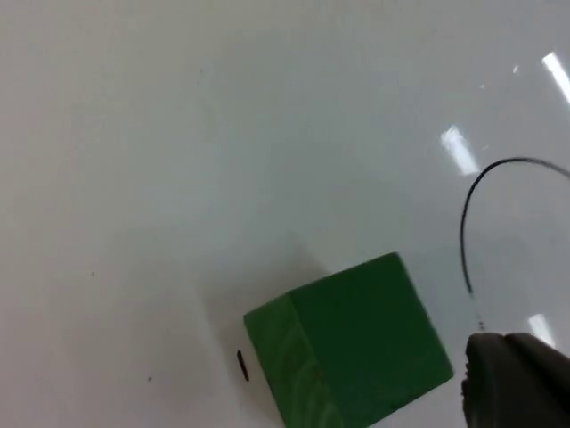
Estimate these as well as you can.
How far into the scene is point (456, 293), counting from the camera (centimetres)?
approximately 27.1 cm

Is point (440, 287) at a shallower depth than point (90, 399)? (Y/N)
N

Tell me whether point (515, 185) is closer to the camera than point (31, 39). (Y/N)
N

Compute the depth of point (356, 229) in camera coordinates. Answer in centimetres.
approximately 26.3 cm

